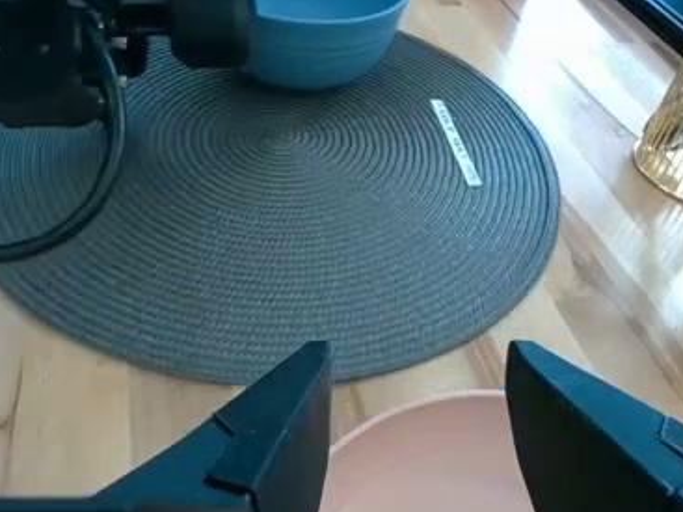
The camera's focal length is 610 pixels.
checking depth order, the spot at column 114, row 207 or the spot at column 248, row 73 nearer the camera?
The spot at column 114, row 207
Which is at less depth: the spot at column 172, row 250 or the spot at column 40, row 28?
The spot at column 40, row 28
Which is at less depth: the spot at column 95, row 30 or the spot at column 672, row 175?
The spot at column 95, row 30
